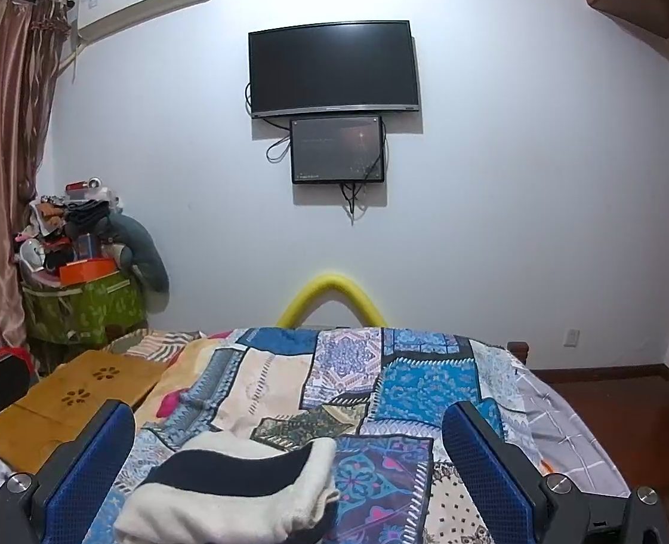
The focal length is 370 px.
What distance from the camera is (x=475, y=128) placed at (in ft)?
4.856

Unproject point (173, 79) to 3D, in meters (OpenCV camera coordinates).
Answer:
(-0.771, -0.995, 1.545)

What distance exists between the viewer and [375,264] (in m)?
1.655

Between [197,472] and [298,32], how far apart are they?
1659 millimetres

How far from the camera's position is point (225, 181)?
163.8 cm

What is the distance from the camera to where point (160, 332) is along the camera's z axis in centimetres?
116.1

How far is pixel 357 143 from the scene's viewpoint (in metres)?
1.477

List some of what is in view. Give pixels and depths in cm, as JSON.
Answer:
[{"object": "bedspread", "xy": [423, 385], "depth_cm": 74.6}]

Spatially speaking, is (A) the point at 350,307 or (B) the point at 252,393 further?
(A) the point at 350,307

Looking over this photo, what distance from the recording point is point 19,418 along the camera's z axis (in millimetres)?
564

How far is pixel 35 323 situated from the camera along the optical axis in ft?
4.480

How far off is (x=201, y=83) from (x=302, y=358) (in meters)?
1.432

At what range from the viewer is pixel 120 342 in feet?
3.590

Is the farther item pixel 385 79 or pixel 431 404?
pixel 385 79

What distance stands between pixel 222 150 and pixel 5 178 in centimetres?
120.8

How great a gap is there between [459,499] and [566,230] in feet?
5.137

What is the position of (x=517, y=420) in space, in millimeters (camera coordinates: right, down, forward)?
(371, 279, 621)

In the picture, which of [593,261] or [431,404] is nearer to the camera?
[431,404]
